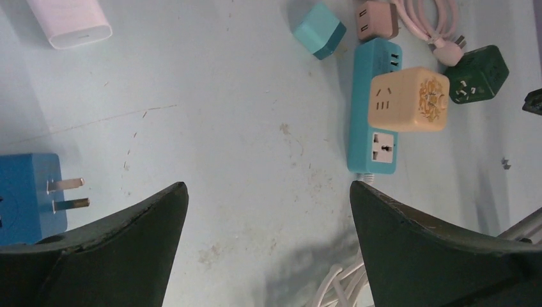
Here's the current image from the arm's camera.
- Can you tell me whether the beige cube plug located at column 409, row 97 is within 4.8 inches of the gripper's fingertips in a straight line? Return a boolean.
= false
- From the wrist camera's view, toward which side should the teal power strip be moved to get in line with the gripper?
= left
